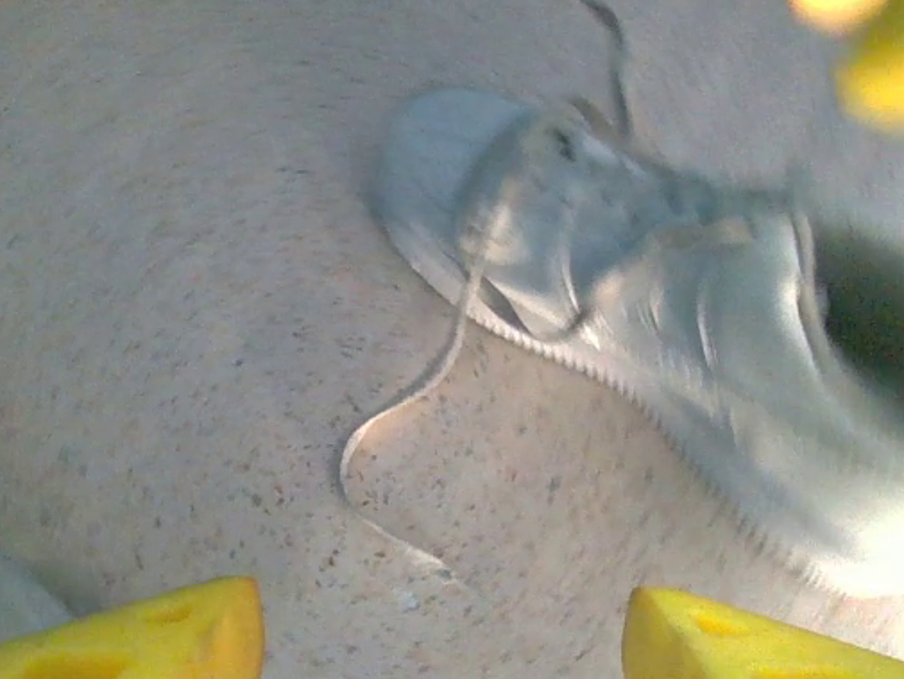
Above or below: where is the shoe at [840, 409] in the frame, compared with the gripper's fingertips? In the frame, the shoe at [840, 409] is above the gripper's fingertips.
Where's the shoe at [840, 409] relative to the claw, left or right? That's right.
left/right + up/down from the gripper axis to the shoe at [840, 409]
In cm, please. It's 11.2 cm to the right and 2.6 cm down in the gripper's frame.
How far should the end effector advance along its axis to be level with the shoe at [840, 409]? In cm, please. Approx. 10.3 cm.
